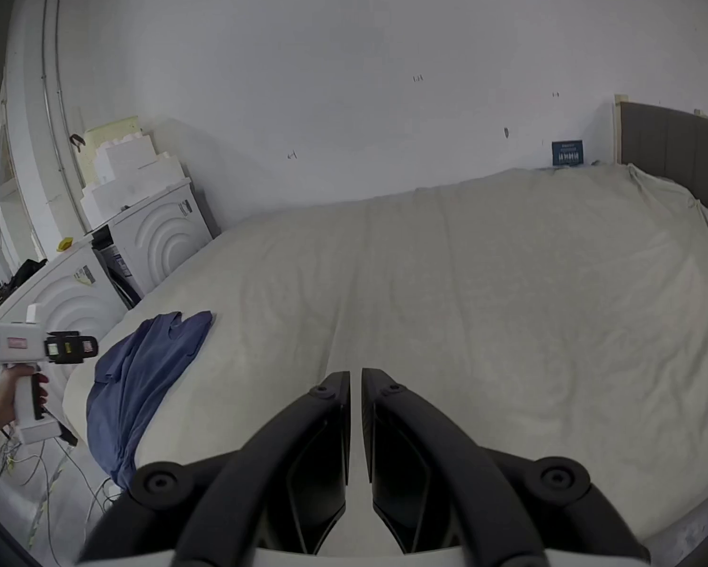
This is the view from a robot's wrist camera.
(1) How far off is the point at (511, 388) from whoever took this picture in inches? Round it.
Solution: 12 inches
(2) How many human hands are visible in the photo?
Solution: One human hand is visible.
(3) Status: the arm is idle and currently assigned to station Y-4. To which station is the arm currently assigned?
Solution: The arm is currently assigned to station Y-4.
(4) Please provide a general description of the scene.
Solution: A wide surface covered with a pale, wrinkled sheet stands against a plain, light-coloured wall. White appliances with round fronts are on the left, where a hand holds a white and black device. The black jaws of a gripper extend into view from the bottom.
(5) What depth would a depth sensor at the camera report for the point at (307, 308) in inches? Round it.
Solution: 22 inches
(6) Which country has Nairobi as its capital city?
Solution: Nairobi is the capital city of Kenya.
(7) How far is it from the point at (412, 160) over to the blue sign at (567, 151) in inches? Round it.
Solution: 30 inches
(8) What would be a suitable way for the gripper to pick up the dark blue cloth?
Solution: Pinch a raised fold and lift gently.
